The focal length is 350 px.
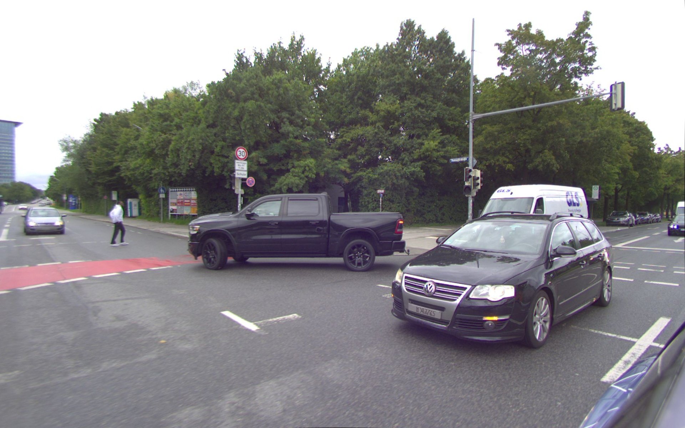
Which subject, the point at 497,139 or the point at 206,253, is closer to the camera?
the point at 206,253

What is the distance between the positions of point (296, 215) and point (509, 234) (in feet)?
16.6

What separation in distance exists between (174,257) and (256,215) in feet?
12.8

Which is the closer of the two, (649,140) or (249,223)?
(249,223)

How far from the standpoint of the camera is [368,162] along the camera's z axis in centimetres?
3130

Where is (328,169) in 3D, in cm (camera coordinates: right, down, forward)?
(-63, -259, 2385)

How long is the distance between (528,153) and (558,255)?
23.0 meters

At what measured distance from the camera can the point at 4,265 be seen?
9.24 meters

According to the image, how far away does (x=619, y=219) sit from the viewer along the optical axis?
36993 mm

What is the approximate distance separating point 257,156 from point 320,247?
15.0 m

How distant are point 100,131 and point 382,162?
41.2 meters

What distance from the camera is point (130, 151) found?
116ft

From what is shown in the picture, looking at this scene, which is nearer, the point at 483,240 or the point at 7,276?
the point at 483,240

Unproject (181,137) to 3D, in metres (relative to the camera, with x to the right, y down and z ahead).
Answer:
(-10.21, -4.58, 23.15)

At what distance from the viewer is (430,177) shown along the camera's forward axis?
26593 millimetres

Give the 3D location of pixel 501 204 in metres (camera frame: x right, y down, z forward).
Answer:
(6.57, -0.20, 14.25)

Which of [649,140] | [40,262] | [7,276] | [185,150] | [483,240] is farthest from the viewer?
[649,140]

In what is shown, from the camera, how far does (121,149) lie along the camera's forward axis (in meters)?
36.9

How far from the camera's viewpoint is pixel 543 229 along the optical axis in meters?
5.37

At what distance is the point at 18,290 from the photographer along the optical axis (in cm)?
645

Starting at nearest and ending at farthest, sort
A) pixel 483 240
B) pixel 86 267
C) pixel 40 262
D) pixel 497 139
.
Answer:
pixel 483 240 < pixel 86 267 < pixel 40 262 < pixel 497 139

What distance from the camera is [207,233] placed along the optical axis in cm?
931

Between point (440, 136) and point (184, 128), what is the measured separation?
57.0 ft
